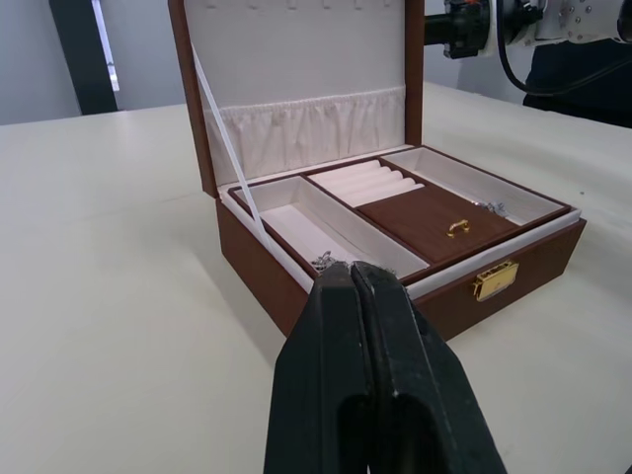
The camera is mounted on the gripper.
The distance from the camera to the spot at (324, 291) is 8 cm.
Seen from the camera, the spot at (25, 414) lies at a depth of 20 cm.
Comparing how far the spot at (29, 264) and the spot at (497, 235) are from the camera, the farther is the spot at (29, 264).
